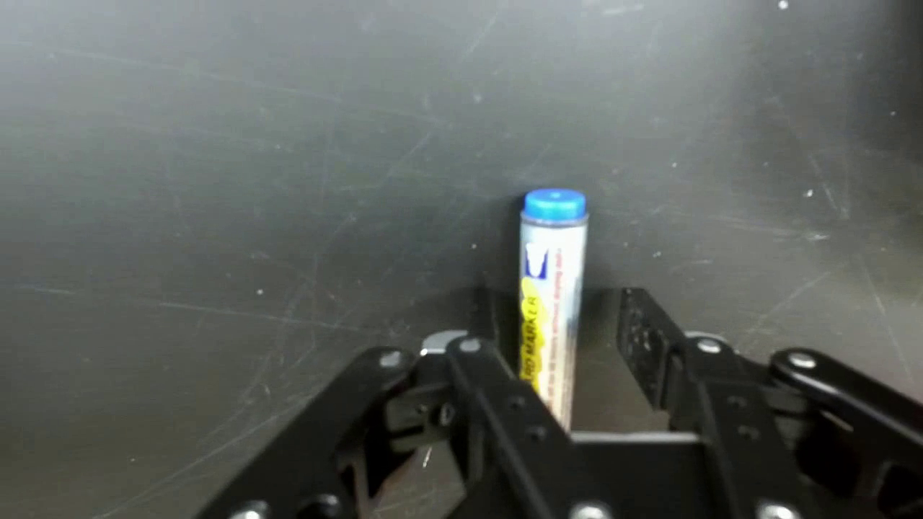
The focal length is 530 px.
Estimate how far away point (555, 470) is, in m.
0.078
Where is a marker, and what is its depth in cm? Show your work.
Location: (552, 220)
Edges: (520, 308), (579, 309)
Apparent size = √((579 − 520)² + (309 − 308)²) = 59 px
True size ≈ 1.8 cm
Distance from the camera = focal length × true size / apparent size = 530 × 1.8 / 59 = 16.2 cm
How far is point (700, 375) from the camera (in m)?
0.109
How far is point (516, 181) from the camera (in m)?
0.162
